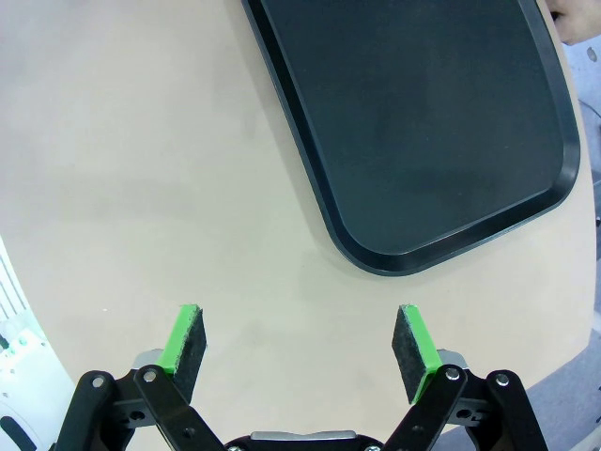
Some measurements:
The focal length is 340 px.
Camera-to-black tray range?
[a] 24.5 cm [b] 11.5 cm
[a]
